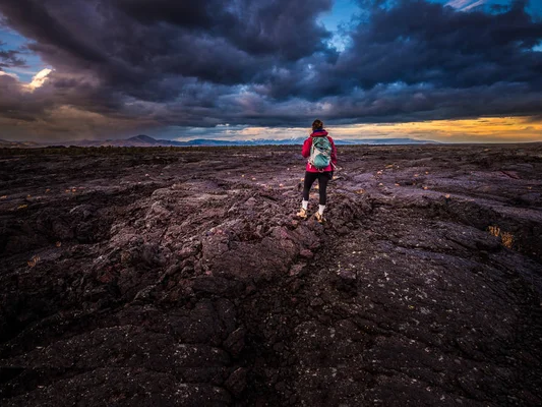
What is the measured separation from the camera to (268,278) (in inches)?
227

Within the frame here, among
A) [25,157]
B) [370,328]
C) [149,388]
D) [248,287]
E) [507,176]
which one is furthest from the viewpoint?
[25,157]

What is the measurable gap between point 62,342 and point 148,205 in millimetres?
7430

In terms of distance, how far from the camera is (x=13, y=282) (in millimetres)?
5900

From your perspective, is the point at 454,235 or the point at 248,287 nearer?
the point at 248,287

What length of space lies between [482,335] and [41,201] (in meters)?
17.1

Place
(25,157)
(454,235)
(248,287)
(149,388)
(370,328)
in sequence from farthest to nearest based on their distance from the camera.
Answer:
(25,157) > (454,235) > (248,287) > (370,328) > (149,388)

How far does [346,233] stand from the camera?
300 inches

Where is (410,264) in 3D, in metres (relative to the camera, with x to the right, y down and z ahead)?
(3.31, 1.44, 5.88)

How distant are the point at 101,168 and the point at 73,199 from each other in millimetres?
15885

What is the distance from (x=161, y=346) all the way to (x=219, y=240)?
113 inches

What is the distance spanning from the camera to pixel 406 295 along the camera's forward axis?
492cm

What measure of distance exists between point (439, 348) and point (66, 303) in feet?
22.9

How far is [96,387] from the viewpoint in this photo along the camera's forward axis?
348 centimetres

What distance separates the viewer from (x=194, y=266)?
593cm

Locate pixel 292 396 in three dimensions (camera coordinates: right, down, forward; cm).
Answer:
(30, 268, 348)

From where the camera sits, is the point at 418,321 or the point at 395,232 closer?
the point at 418,321

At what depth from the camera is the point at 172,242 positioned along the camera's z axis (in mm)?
7479

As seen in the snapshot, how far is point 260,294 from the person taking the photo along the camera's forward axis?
5.36 m

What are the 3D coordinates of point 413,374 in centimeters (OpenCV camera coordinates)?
(203, 244, 352)

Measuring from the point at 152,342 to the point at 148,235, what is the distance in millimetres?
4961

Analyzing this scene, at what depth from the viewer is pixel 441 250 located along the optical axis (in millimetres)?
6526

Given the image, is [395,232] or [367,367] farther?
[395,232]
